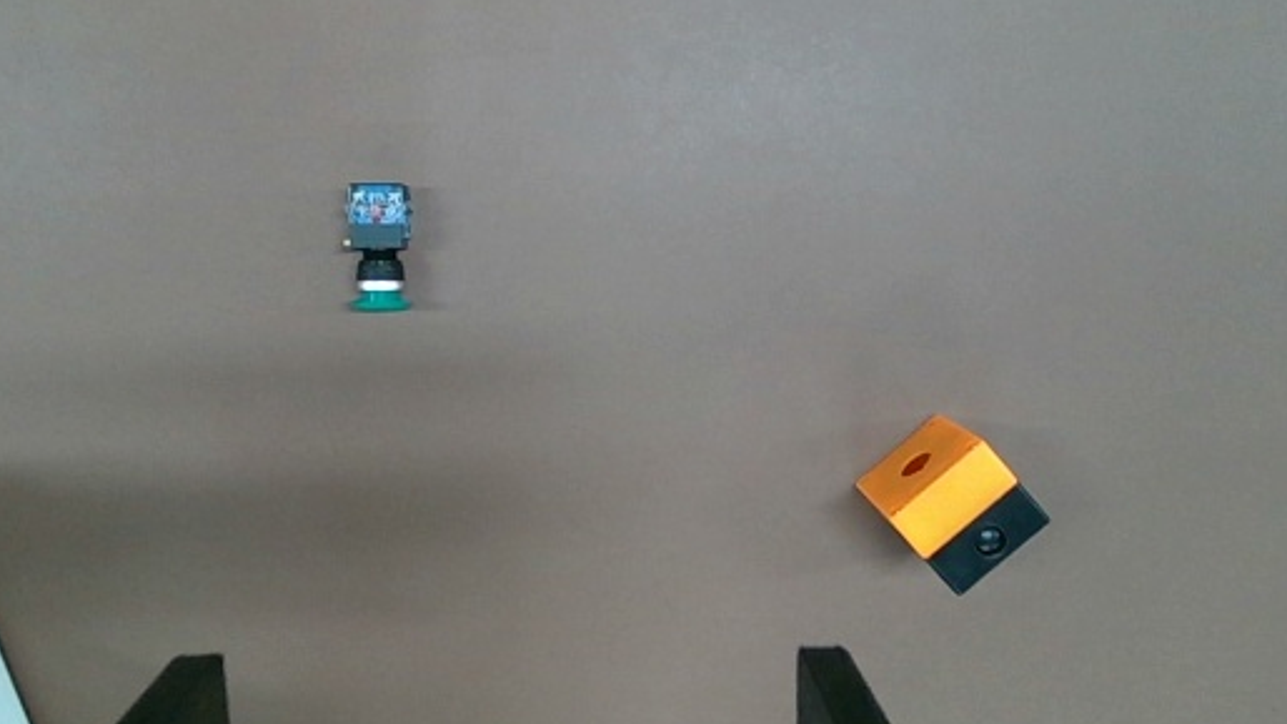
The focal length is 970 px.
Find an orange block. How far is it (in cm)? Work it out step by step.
Pixel: (940, 479)
Edge pixels: (891, 522), (984, 441)
Span in the image = sqrt((984 - 891)**2 + (522 - 441)**2) = 123 px
Actual span ~ 7.1 cm
Depth = focal length * actual span / span in the image = 970 * 7.1 / 123 = 56.0 cm
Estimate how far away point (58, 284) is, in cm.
62.7
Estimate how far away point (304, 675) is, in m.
0.659
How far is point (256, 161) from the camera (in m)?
0.617
